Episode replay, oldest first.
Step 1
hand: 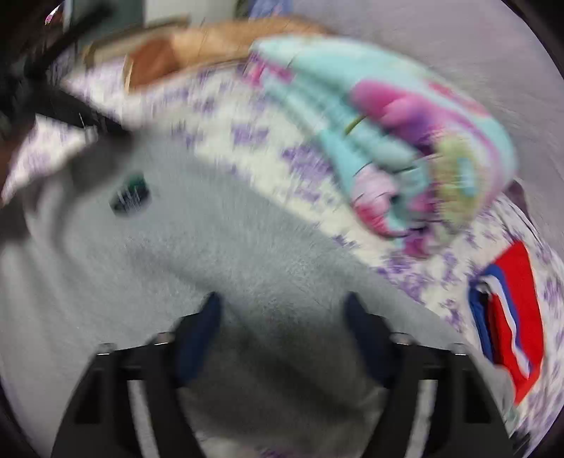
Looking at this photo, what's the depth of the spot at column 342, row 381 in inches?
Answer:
Looks like 5.3 inches.
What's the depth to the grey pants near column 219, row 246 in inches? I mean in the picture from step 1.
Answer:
About 6.6 inches.
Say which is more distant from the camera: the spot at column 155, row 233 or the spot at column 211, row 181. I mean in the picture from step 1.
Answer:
The spot at column 211, row 181 is deeper.
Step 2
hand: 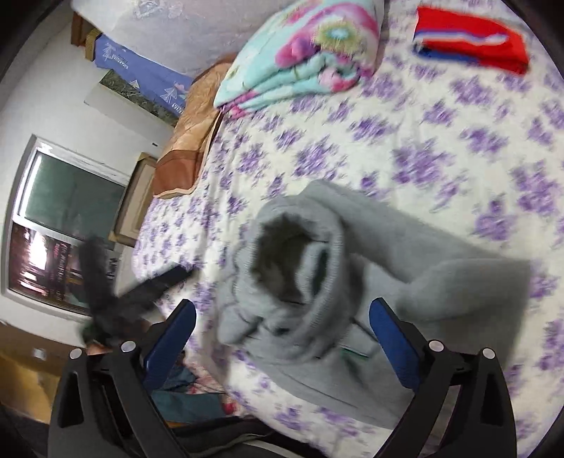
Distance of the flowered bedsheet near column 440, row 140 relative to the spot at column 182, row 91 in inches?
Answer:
Somewhere around 53.6 inches.
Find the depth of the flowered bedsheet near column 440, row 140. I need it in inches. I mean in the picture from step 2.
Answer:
The flowered bedsheet near column 440, row 140 sits about 7.6 inches away.
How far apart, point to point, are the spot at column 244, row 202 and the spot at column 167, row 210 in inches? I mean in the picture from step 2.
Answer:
Estimated: 17.0 inches.
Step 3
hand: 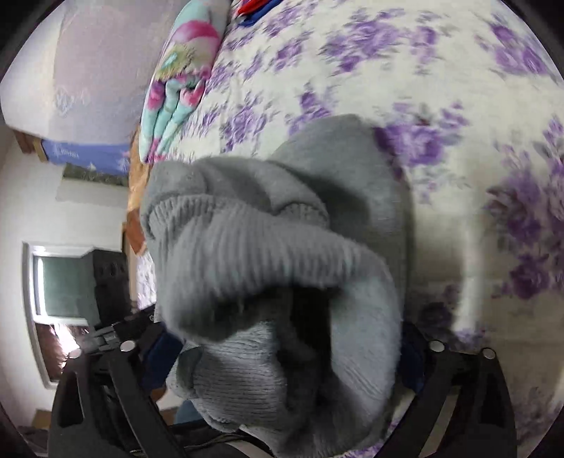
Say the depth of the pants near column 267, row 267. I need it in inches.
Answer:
The camera is 2.4 inches from the pants near column 267, row 267.
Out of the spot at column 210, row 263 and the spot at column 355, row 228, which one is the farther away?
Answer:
My answer is the spot at column 355, row 228.
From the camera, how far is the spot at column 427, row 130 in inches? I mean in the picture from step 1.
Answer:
It's 5.1 inches away.
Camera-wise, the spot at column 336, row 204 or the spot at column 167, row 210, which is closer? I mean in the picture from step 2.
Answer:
The spot at column 336, row 204 is nearer the lens.
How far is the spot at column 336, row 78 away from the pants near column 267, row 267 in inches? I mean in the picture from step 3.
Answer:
5.7 inches or so.
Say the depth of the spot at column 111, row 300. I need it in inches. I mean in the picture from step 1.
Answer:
Looks like 5.2 inches.
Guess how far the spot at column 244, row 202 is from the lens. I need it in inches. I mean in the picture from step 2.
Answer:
Estimated at 15.5 inches.
